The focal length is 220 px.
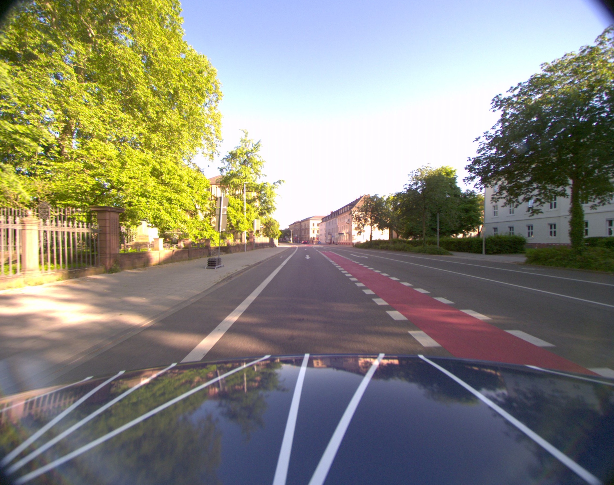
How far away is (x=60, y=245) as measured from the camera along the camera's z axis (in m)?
9.12

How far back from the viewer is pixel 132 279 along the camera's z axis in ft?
28.5

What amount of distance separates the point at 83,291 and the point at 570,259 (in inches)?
823

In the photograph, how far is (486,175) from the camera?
42.8 feet

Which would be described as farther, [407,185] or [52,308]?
[407,185]

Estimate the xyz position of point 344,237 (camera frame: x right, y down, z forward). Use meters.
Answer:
(12.36, -1.80, 72.76)

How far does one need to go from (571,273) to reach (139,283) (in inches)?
727

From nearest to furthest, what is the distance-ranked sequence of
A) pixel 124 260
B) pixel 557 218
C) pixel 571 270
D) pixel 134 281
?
pixel 134 281 < pixel 124 260 < pixel 571 270 < pixel 557 218

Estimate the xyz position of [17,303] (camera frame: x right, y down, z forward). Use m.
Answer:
(-7.07, 1.50, 5.42)

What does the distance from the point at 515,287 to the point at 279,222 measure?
4500 centimetres

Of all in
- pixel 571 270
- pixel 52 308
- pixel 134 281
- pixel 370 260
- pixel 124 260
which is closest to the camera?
pixel 52 308

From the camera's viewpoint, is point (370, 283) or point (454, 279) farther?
point (454, 279)

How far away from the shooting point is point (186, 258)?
48.7 feet

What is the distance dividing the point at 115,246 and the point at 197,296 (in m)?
5.43

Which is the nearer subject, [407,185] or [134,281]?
[134,281]

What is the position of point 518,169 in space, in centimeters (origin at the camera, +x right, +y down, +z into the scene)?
(1110, -384, 1162)

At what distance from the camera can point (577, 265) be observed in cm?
1084

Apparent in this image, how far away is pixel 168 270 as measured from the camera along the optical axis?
11.1 meters

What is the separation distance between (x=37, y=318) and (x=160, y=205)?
7824 mm

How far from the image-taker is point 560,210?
2973 cm

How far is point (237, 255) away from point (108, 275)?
12674 millimetres

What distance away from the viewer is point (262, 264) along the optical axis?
15.3m

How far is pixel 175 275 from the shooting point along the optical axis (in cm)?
974
